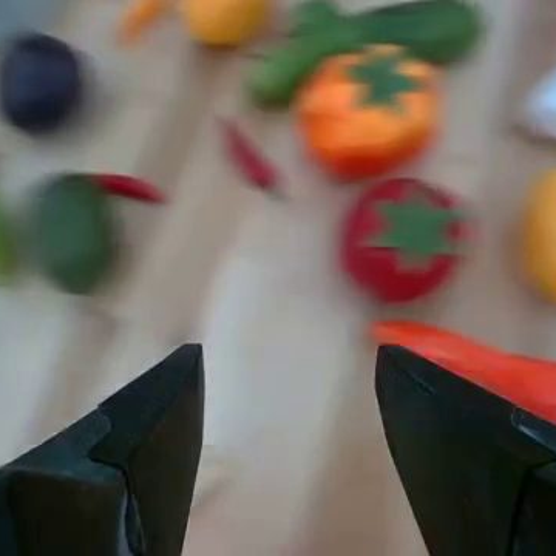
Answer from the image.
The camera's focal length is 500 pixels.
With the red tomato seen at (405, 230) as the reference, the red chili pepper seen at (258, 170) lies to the left in the picture.
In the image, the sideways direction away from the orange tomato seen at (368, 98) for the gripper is left.
